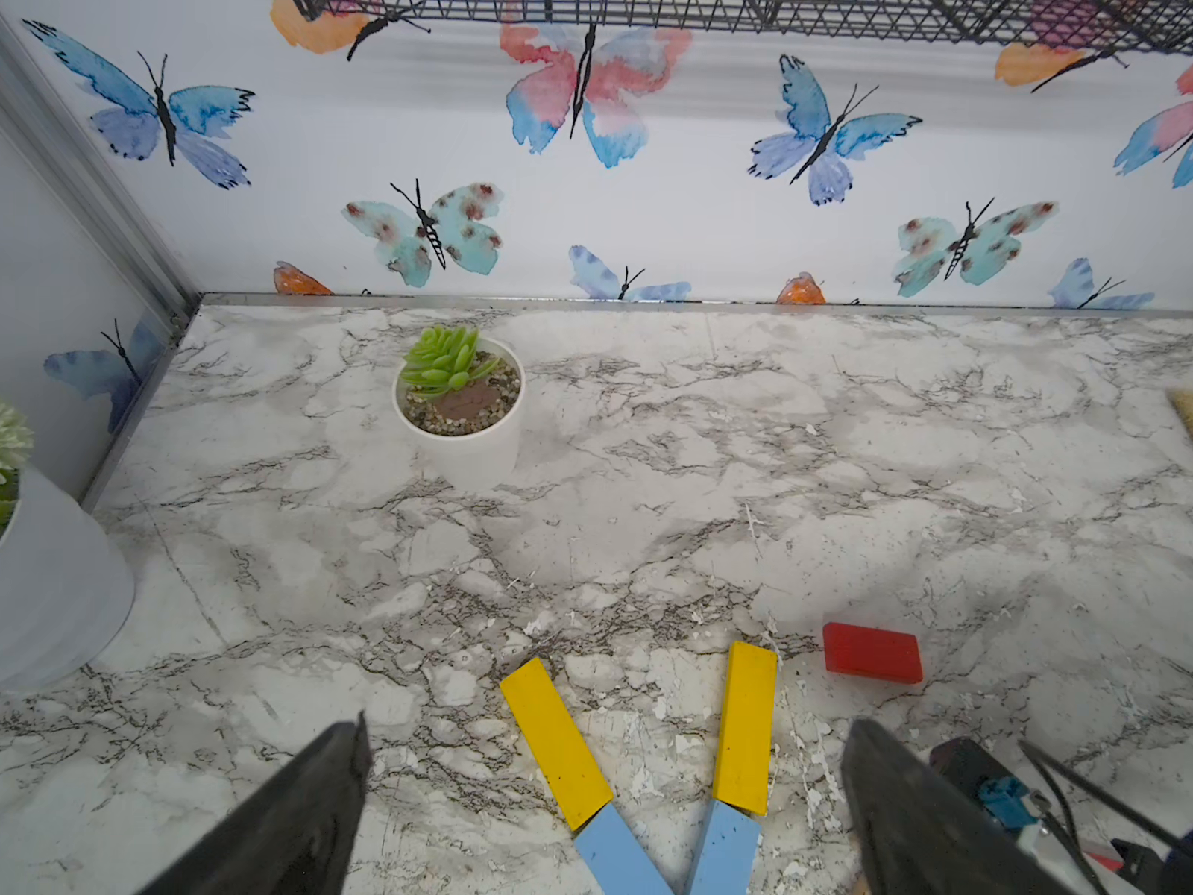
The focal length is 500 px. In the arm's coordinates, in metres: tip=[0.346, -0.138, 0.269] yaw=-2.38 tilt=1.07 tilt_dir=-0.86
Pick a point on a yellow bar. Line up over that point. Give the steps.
Yellow bar: pixel (580, 787)
Spot straight below the gripper: (557, 797)
Offset right in the image: about 0.013 m
Offset up in the image: about 0.004 m
Image right, in the arm's axes = (cos(yaw), sin(yaw)) = (cos(-2.38), sin(-2.38)) = (-0.724, -0.690)
Image up, in the arm's axes = (-sin(yaw), cos(yaw)) = (0.690, -0.724)
Move = offset right * image right + offset up * image up = 0.013 * (-0.724, -0.690) + 0.004 * (0.690, -0.724) = (-0.007, -0.012) m
Target = tip + move = (0.346, -0.138) + (-0.007, -0.012) = (0.339, -0.150) m
Length of the move = sqrt((-0.007)^2 + (-0.012)^2) = 0.014 m
Lined up to begin with (within 0.02 m)? 0.014 < 0.02, so yes
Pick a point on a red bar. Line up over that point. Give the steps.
Red bar: pixel (863, 650)
Spot straight below the gripper: (557, 797)
Offset right in the image: about 0.209 m
Offset up in the image: about 0.080 m
Image right, in the arm's axes = (cos(yaw), sin(yaw)) = (cos(-2.38), sin(-2.38)) = (-0.724, -0.690)
Image up, in the arm's axes = (-sin(yaw), cos(yaw)) = (0.690, -0.724)
Move = offset right * image right + offset up * image up = 0.209 * (-0.724, -0.690) + 0.080 * (0.690, -0.724) = (-0.096, -0.202) m
Target = tip + move = (0.346, -0.138) + (-0.096, -0.202) = (0.250, -0.340) m
Length of the move = sqrt((-0.096)^2 + (-0.202)^2) = 0.224 m
Lined up to begin with (within 0.02 m)? 0.224 >= 0.02, so no
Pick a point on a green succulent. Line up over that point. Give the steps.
Green succulent: pixel (441, 368)
Spot straight below the gripper: (557, 797)
Offset right in the image: about -0.089 m
Offset up in the image: about 0.220 m
Image right, in the arm's axes = (cos(yaw), sin(yaw)) = (cos(-2.38), sin(-2.38)) = (-0.724, -0.690)
Image up, in the arm's axes = (-sin(yaw), cos(yaw)) = (0.690, -0.724)
Move = offset right * image right + offset up * image up = -0.089 * (-0.724, -0.690) + 0.220 * (0.690, -0.724) = (0.216, -0.098) m
Target = tip + move = (0.346, -0.138) + (0.216, -0.098) = (0.562, -0.236) m
Length of the move = sqrt(0.216^2 + (-0.098)^2) = 0.237 m
Lined up to begin with (within 0.02 m)? 0.237 >= 0.02, so no
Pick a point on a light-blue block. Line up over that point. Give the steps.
Light-blue block: pixel (724, 859)
Spot straight below the gripper: (557, 797)
Offset right in the image: about 0.095 m
Offset up in the image: about -0.028 m
Image right, in the arm's axes = (cos(yaw), sin(yaw)) = (cos(-2.38), sin(-2.38)) = (-0.724, -0.690)
Image up, in the arm's axes = (-sin(yaw), cos(yaw)) = (0.690, -0.724)
Move = offset right * image right + offset up * image up = 0.095 * (-0.724, -0.690) + (-0.028) * (0.690, -0.724) = (-0.088, -0.045) m
Target = tip + move = (0.346, -0.138) + (-0.088, -0.045) = (0.258, -0.183) m
Length of the move = sqrt((-0.088)^2 + (-0.045)^2) = 0.099 m
Lined up to begin with (within 0.02 m)? 0.099 >= 0.02, so no
